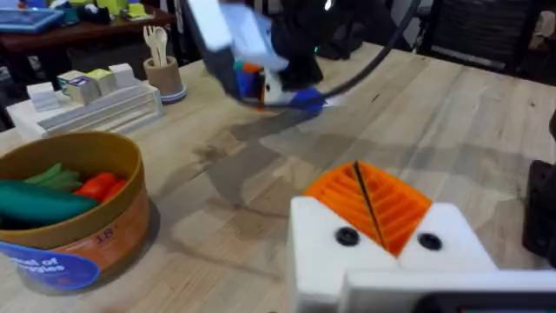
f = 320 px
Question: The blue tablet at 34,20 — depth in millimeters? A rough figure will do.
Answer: 1240

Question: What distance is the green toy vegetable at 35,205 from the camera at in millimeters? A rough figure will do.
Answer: 250

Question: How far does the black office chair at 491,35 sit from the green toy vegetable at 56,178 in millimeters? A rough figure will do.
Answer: 1741

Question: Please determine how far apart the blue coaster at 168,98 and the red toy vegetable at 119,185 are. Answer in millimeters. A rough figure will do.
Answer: 290

